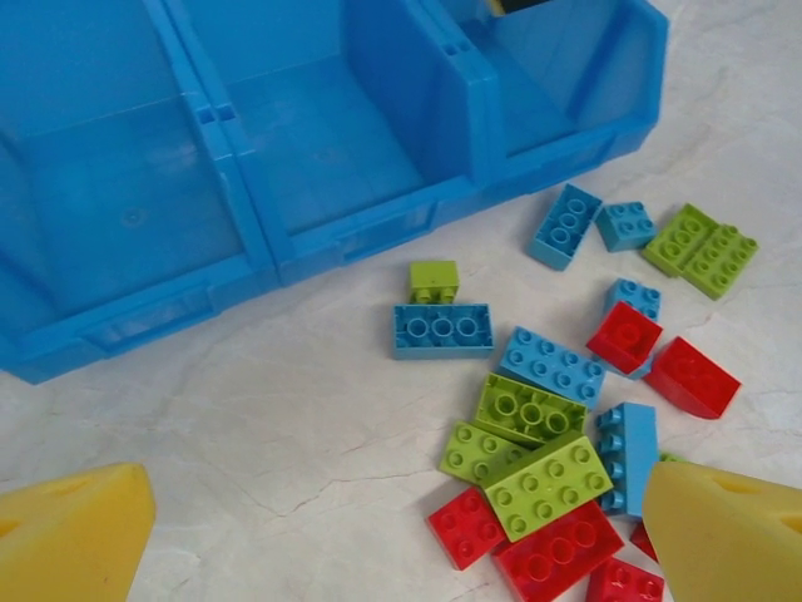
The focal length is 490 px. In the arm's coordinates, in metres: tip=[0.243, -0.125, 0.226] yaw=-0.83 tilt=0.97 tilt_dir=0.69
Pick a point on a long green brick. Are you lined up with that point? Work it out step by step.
Long green brick: at (686, 232)
Going straight down, the gripper lands at: (366, 548)
Offset right in the image ≈ 0.242 m
Offset up in the image ≈ 0.217 m
Image right, in the arm's axes = (cos(yaw), sin(yaw)) = (cos(-0.83), sin(-0.83)) = (0.675, -0.738)
Image up, in the arm's axes = (-sin(yaw), cos(yaw)) = (0.738, 0.675)
Move = offset right × image right + offset up × image up = 0.242 × (0.675, -0.738) + 0.217 × (0.738, 0.675) = (0.323, -0.032) m
Goal = tip + move = (0.243, -0.125) + (0.323, -0.032) = (0.566, -0.157) m
Distance to move = √(0.323² + (-0.032)²) = 0.325 m
Lined up (within 0.02 m)? 0.325 ≥ 0.02, so no
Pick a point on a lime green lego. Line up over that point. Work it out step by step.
Lime green lego: at (474, 454)
Going straight down, the gripper lands at: (366, 548)
Offset right in the image ≈ 0.063 m
Offset up in the image ≈ 0.051 m
Image right, in the arm's axes = (cos(yaw), sin(yaw)) = (cos(-0.83), sin(-0.83)) = (0.675, -0.738)
Image up, in the arm's axes = (-sin(yaw), cos(yaw)) = (0.738, 0.675)
Move = offset right × image right + offset up × image up = 0.063 × (0.675, -0.738) + 0.051 × (0.738, 0.675) = (0.080, -0.012) m
Goal = tip + move = (0.243, -0.125) + (0.080, -0.012) = (0.323, -0.137) m
Distance to move = √(0.080² + (-0.012)²) = 0.081 m
Lined up already (within 0.02 m)? 0.081 ≥ 0.02, so no
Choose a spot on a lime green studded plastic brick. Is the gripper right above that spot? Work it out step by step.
Lime green studded plastic brick: at (560, 475)
Going straight down, the gripper lands at: (366, 548)
Offset right in the image ≈ 0.103 m
Offset up in the image ≈ 0.034 m
Image right, in the arm's axes = (cos(yaw), sin(yaw)) = (cos(-0.83), sin(-0.83)) = (0.675, -0.738)
Image up, in the arm's axes = (-sin(yaw), cos(yaw)) = (0.738, 0.675)
Move = offset right × image right + offset up × image up = 0.103 × (0.675, -0.738) + 0.034 × (0.738, 0.675) = (0.095, -0.053) m
Goal = tip + move = (0.243, -0.125) + (0.095, -0.053) = (0.338, -0.178) m
Distance to move = √(0.095² + (-0.053)²) = 0.109 m
Lined up (within 0.02 m)? 0.109 ≥ 0.02, so no
